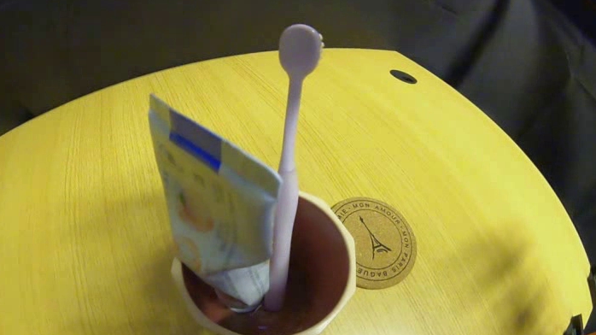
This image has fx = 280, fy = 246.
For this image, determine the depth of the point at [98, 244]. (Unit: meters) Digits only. 0.183
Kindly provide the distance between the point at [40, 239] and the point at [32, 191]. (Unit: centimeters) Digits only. 8.1
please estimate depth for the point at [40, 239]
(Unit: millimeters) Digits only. 170
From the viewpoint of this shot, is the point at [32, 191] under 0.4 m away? yes
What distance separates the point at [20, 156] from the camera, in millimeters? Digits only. 235
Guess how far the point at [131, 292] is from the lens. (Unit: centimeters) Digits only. 16.2
